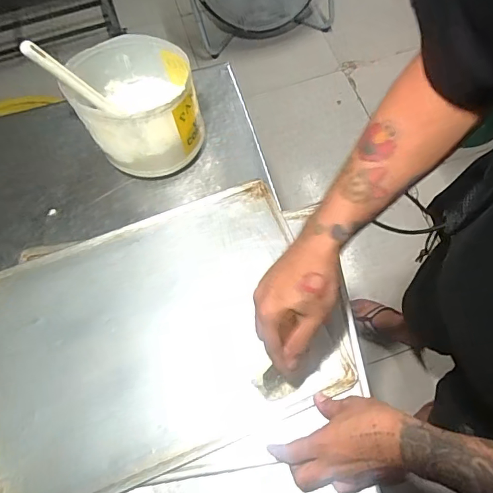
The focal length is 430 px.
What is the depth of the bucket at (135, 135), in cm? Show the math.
Edge pixels: (60, 90), (196, 90)
Real size ~ 20.8 cm
Size in pixels = 196 - 60 = 136 px
Distance = focal length * real size / size in pixels = 430 * 20.8 / 136 = 65.8 cm
